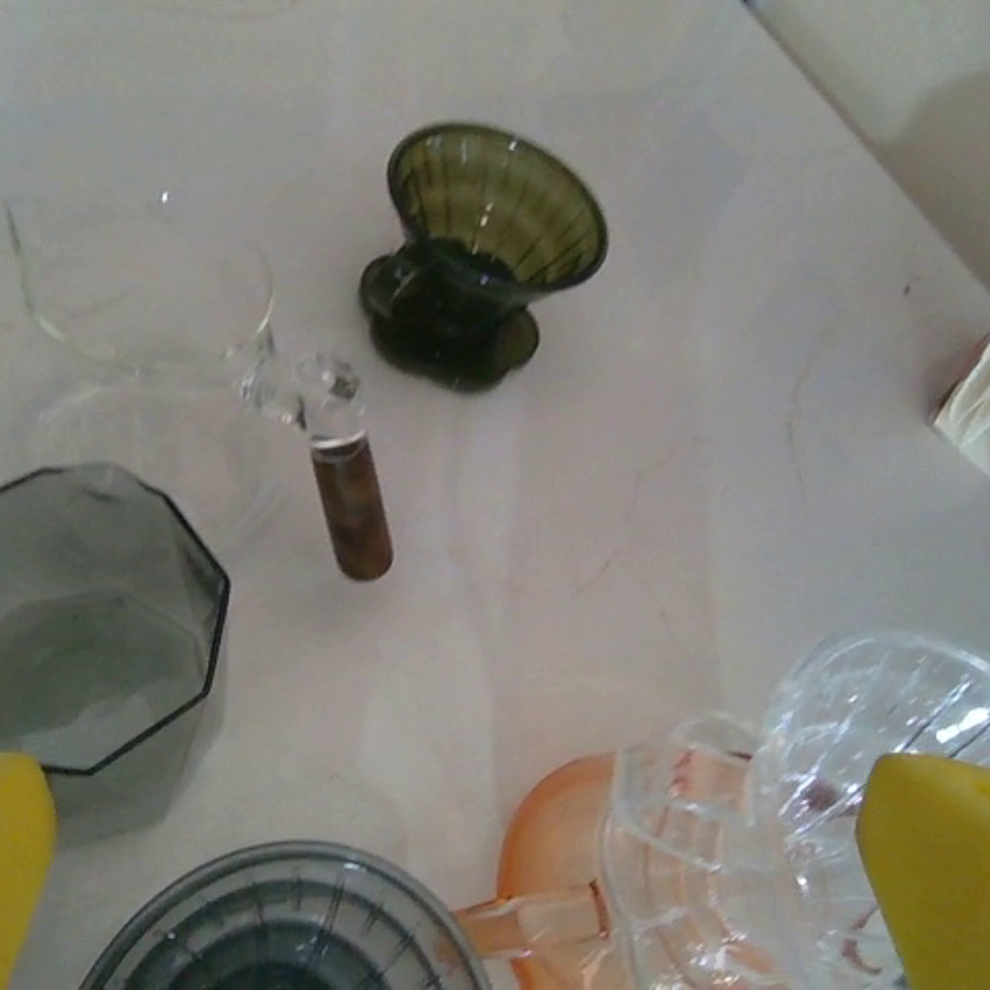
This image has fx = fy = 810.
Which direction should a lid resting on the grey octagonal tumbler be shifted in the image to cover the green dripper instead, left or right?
Right
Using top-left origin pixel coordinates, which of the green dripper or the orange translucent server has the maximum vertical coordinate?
The orange translucent server
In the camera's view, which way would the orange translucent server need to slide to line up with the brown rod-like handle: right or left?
Left
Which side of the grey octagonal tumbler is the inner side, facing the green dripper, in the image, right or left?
Right
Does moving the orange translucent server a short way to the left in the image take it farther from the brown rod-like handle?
No
